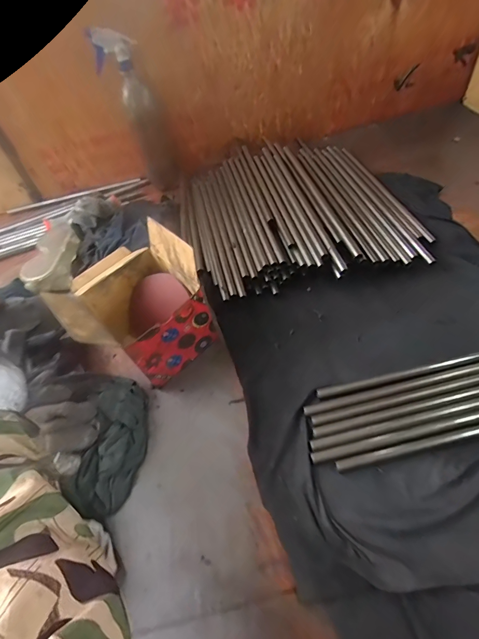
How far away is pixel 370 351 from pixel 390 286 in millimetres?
110

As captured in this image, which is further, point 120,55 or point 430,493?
point 120,55

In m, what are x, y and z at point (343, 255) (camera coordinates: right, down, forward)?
(0.165, -0.101, 0.523)

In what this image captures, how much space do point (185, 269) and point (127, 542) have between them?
0.338 m

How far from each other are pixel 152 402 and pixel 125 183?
59.5 cm

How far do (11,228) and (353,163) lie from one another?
31.45 inches

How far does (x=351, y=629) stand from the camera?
0.311 meters

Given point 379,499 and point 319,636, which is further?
point 379,499

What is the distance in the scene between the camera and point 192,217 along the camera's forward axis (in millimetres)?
673

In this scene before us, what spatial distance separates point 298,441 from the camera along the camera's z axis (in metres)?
0.417

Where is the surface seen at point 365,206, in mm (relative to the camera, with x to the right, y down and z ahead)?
(235, -211, 614)

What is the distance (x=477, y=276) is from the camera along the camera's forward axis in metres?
0.517

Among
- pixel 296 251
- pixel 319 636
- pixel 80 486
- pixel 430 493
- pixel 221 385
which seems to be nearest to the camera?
pixel 319 636

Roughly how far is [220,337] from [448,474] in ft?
1.123

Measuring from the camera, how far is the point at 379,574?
0.329 m

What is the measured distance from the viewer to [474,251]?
0.534 m

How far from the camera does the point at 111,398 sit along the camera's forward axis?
1.508 ft

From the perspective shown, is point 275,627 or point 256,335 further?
point 256,335

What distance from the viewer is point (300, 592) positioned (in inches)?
13.22

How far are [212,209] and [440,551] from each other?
0.622 m

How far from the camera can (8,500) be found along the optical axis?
0.748 feet

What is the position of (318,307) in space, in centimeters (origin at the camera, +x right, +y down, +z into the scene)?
(12.6, -1.9, 53.0)

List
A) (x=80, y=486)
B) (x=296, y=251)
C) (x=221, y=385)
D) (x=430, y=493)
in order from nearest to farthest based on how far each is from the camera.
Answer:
(x=430, y=493) → (x=80, y=486) → (x=221, y=385) → (x=296, y=251)
